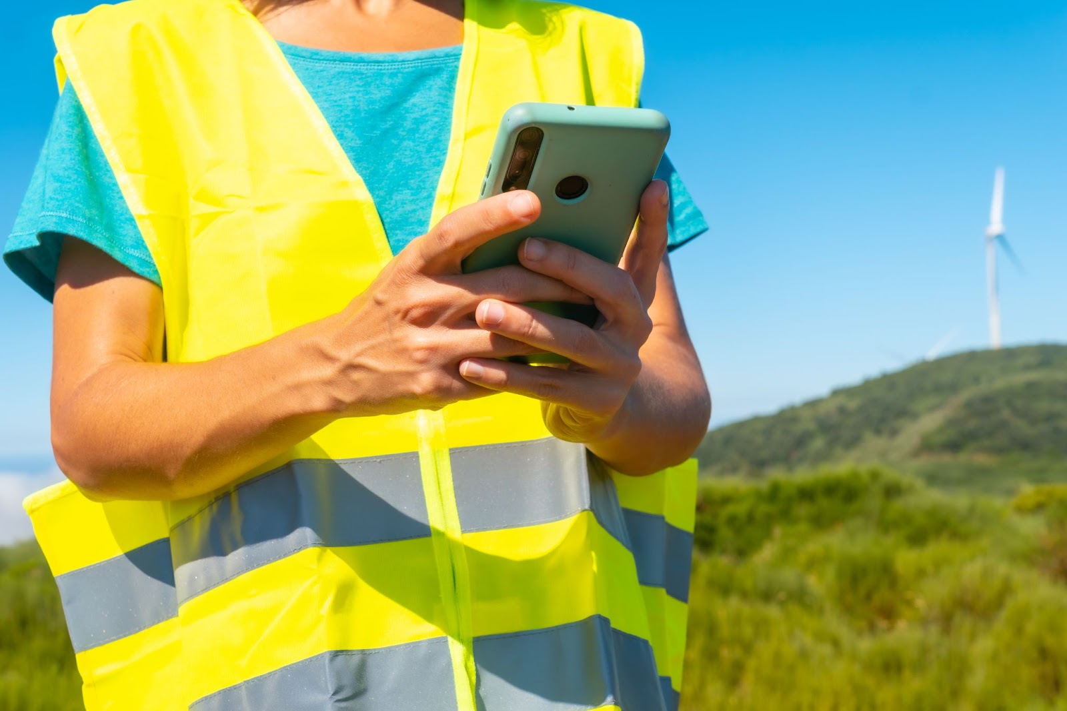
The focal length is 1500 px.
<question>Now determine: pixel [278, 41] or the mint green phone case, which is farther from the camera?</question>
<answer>Pixel [278, 41].</answer>
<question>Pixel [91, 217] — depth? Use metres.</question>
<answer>About 0.833 m.</answer>
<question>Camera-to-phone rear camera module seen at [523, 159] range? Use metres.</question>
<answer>About 0.737 m.</answer>
